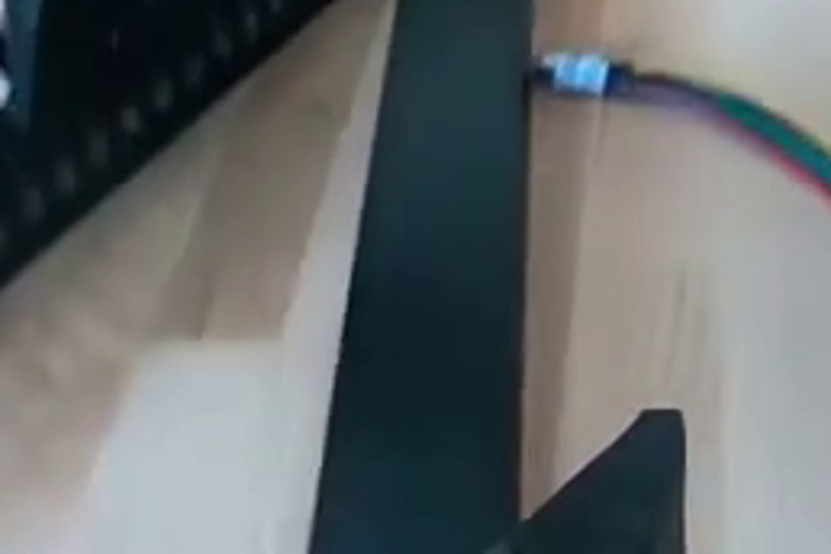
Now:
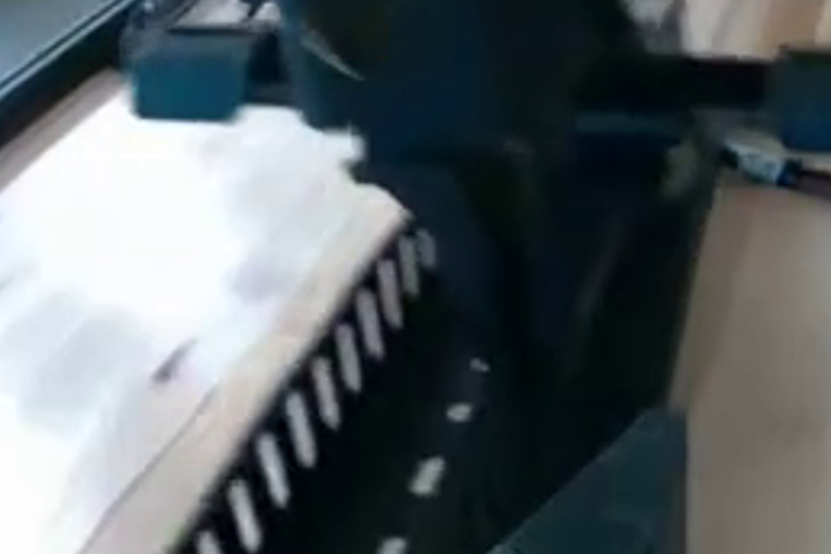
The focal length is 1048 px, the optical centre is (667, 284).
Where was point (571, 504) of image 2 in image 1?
on the gripper
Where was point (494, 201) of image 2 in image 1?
moved
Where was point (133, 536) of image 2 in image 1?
out of view
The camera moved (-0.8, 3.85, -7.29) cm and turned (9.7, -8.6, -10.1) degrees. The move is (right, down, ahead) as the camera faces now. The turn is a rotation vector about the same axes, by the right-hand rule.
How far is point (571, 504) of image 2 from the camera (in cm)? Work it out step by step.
In image 1: it moves with the camera, so can't triangulate
Depth by eye ≈ 8.2 cm
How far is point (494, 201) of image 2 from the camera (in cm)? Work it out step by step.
In image 1: it moved, so can't triangulate
Depth by eye ≈ 23.6 cm
